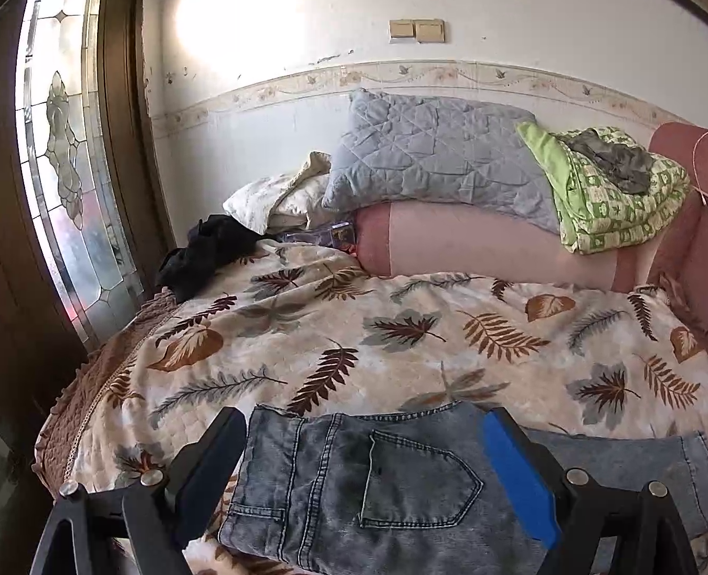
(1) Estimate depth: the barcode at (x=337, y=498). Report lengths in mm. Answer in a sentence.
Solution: I can't answer that: there isn't a barcode in the photo.
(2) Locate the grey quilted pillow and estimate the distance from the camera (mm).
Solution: (x=431, y=152), 718 mm
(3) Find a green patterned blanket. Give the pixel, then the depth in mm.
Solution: (x=621, y=200), 524 mm
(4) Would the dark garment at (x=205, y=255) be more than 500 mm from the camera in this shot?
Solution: Yes
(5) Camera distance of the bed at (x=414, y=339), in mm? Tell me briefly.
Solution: Looks like 554 mm.
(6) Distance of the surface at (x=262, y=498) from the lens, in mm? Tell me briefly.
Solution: About 266 mm.
